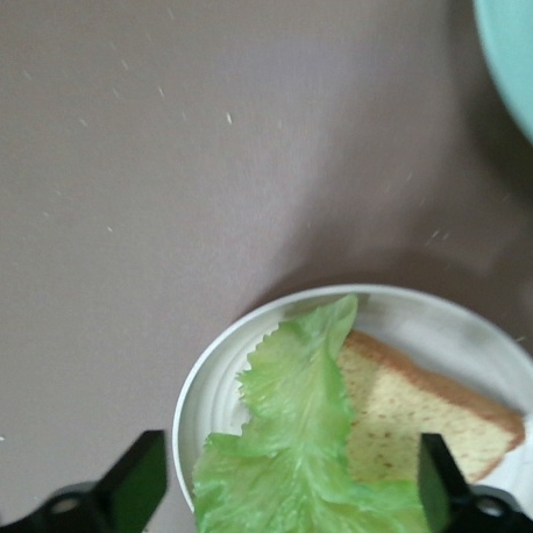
<question>Along the tool's pointing axis, how far past the tip is the slice?</question>
<answer>5.7 centimetres.</answer>
<question>Give the straight-line distance between the lettuce and the tool tip.</question>
<answer>5.4 centimetres.</answer>
<question>Find the left/right offset of the slice relative to the tips of the gripper.</question>
<answer>Right 5.6 centimetres.</answer>
